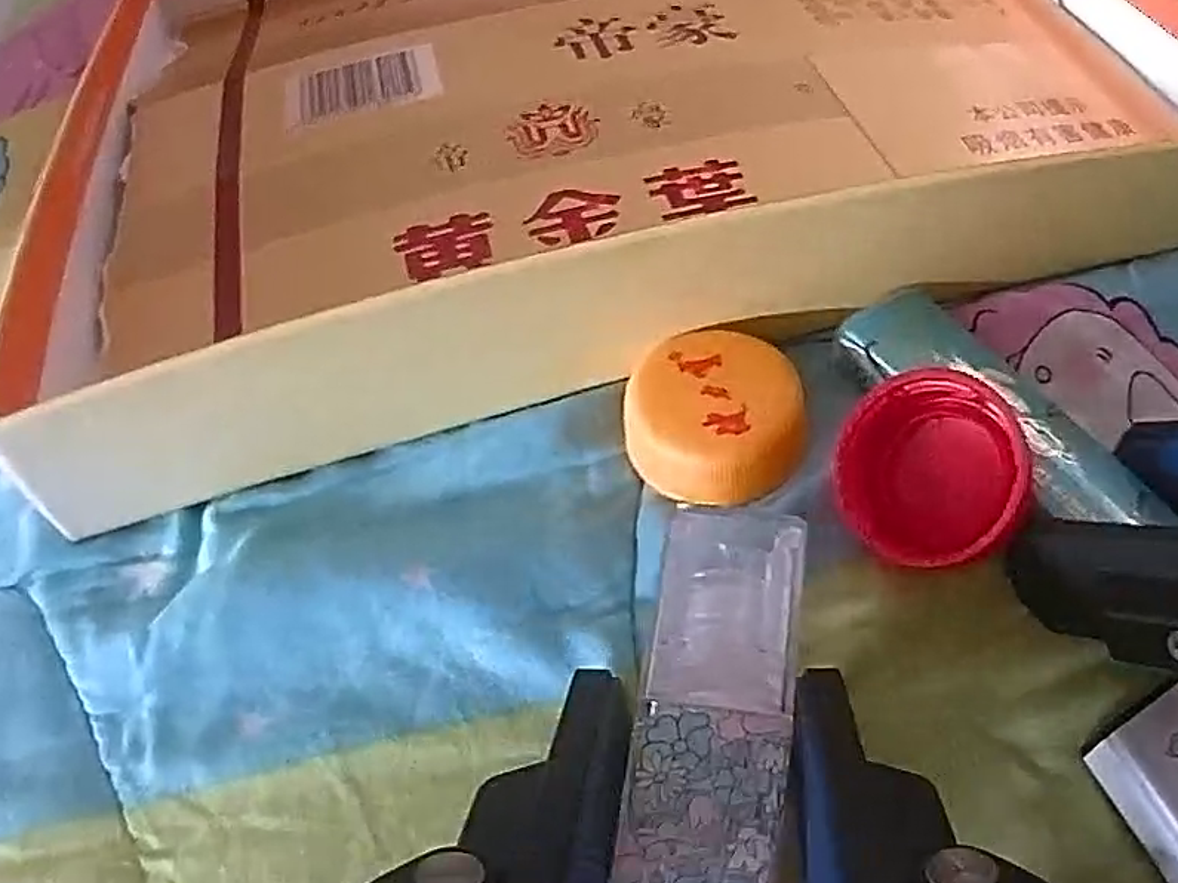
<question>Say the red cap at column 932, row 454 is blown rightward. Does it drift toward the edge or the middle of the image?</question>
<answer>The edge</answer>
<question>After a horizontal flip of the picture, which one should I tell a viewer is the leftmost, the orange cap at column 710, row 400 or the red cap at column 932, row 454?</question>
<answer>The red cap</answer>
